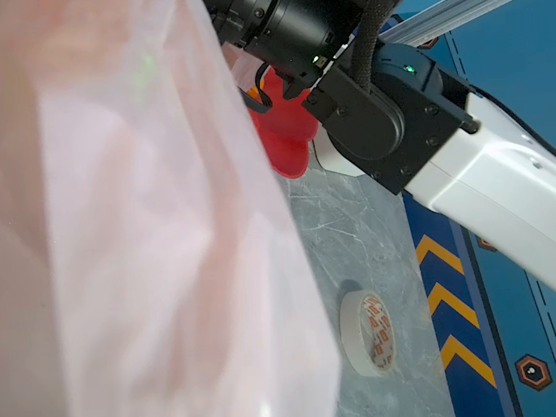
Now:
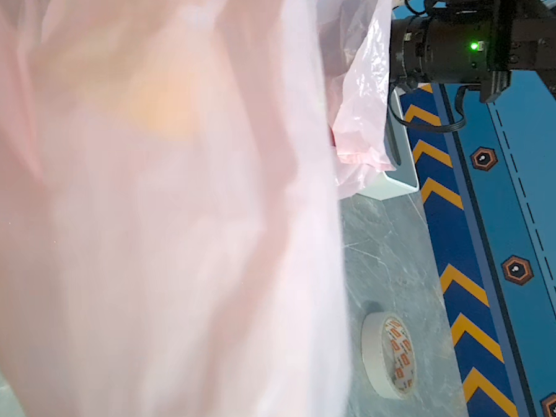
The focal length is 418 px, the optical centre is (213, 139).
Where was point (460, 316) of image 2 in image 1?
[437, 285]
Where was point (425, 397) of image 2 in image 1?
[405, 370]
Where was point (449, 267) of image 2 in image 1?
[425, 238]
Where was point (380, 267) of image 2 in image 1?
[356, 245]
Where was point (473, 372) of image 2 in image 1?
[451, 339]
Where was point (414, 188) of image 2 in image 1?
hidden
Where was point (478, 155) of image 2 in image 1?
hidden
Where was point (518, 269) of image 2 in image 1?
hidden
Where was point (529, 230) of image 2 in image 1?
hidden
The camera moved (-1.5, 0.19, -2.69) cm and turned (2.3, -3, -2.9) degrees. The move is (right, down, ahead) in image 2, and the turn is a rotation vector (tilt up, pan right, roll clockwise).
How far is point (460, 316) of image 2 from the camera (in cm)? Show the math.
In image 1: (437, 285)
Lens distortion: small, but non-square pixels can throw off triangulation
Depth ≈ 76.1 cm
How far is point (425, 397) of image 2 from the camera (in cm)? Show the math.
In image 1: (405, 370)
Lens distortion: small, but non-square pixels can throw off triangulation
Depth ≈ 58.5 cm
